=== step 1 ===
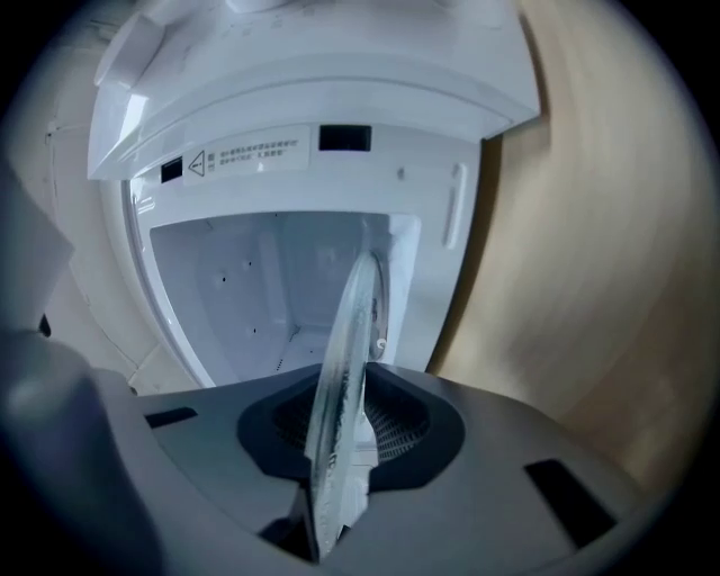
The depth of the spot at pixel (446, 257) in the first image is 9 cm.
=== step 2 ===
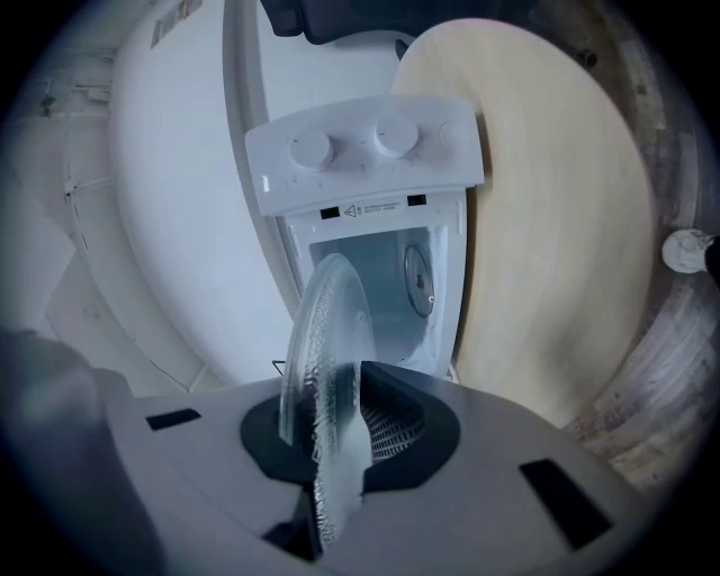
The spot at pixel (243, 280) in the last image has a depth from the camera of 97 cm.
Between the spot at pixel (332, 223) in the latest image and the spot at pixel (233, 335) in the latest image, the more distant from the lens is the spot at pixel (233, 335) in the latest image.
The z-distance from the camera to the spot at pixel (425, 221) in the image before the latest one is 8 cm.
